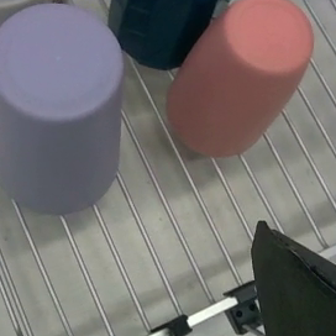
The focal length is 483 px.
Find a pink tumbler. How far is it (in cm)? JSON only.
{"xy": [240, 72], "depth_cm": 26.3}
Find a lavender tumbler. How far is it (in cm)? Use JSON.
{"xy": [58, 108], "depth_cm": 20.7}
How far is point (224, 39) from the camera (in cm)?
26.2
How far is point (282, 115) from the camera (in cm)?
42.0
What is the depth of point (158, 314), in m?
0.361
